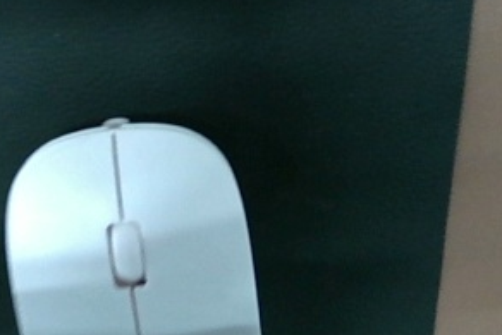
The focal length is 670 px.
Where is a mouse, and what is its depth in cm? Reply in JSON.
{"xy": [133, 277], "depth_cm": 16.2}
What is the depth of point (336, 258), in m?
0.179
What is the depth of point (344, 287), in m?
0.183
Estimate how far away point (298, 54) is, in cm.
15.7
